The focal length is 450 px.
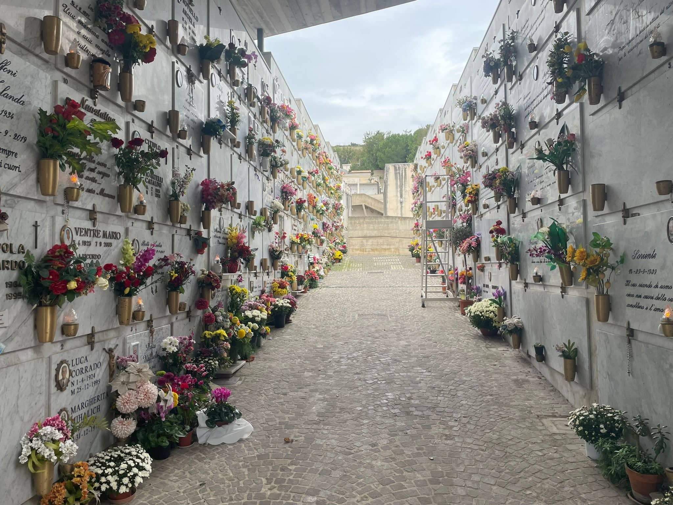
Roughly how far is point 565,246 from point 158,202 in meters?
4.70

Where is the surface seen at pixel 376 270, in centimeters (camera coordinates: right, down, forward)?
(192, 86, 2125)

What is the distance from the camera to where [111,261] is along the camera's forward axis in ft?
13.9

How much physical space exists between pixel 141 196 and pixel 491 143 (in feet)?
23.3

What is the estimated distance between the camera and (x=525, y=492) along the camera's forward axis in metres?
3.48

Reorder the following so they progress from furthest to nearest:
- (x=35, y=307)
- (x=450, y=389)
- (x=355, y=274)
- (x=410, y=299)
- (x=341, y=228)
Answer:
(x=341, y=228) > (x=355, y=274) > (x=410, y=299) > (x=450, y=389) > (x=35, y=307)

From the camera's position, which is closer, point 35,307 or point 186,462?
point 35,307

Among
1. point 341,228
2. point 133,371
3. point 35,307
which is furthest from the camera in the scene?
point 341,228

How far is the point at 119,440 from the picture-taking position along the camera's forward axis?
3941mm

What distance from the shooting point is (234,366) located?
22.3ft

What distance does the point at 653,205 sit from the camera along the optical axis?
3.52m

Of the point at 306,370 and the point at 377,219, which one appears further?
the point at 377,219

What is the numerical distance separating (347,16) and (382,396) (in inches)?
434

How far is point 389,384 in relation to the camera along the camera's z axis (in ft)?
20.0

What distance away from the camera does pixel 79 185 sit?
12.3ft

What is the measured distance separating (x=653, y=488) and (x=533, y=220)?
400 centimetres

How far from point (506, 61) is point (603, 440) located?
6067 millimetres

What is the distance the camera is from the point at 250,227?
9.41 meters

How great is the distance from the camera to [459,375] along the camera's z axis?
6430mm

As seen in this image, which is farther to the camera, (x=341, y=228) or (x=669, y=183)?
(x=341, y=228)

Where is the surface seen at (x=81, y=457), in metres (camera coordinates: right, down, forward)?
(-2.08, 1.67, 3.63)

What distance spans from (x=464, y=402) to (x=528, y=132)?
4.14 metres

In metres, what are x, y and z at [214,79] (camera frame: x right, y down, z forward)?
(-2.04, -2.91, 7.47)
